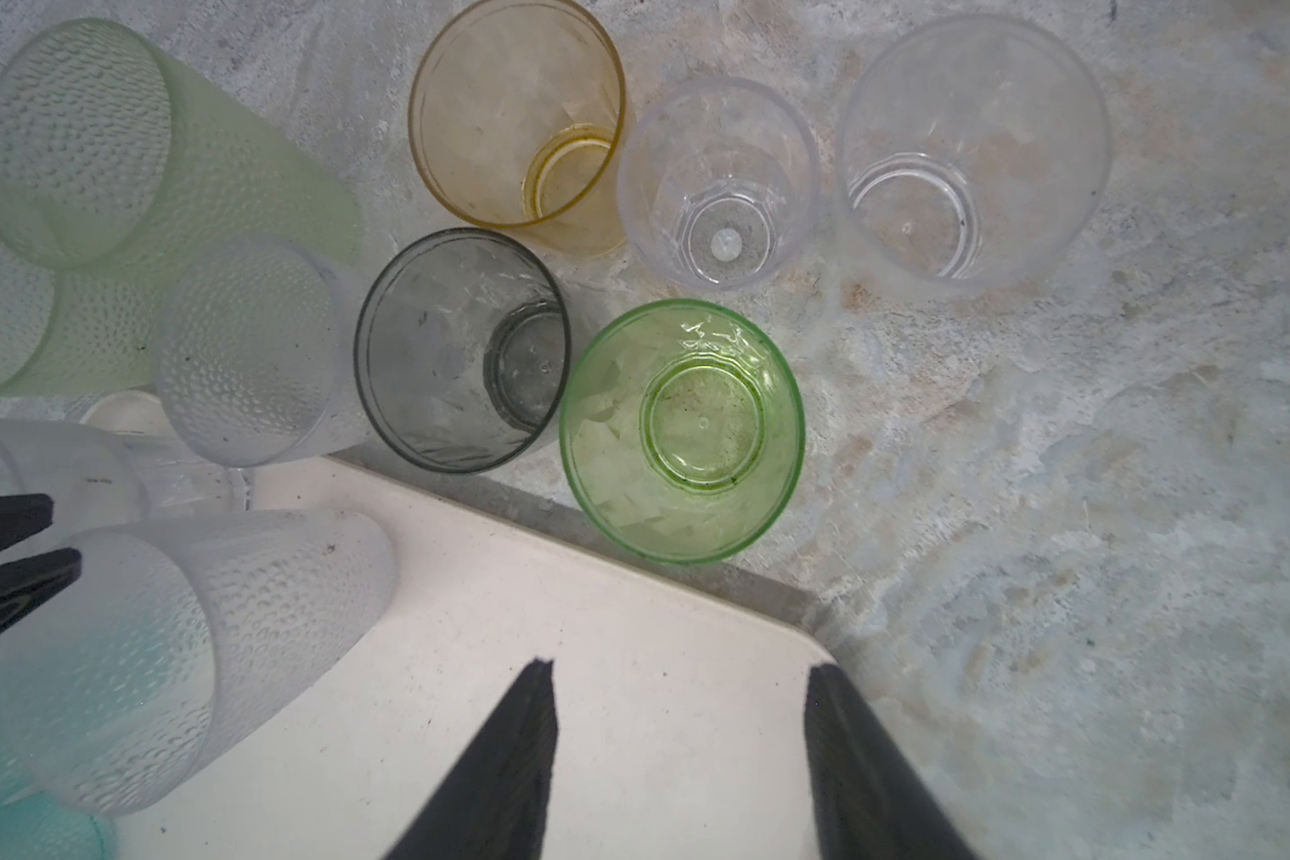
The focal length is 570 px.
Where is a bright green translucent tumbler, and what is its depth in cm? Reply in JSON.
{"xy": [683, 430], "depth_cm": 24.6}
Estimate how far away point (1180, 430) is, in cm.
21.9
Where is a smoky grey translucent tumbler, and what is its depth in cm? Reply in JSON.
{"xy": [460, 351], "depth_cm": 23.7}
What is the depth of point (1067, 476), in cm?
22.4
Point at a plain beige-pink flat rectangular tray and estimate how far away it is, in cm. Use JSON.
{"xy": [658, 609], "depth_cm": 24.1}
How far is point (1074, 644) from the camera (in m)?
0.221
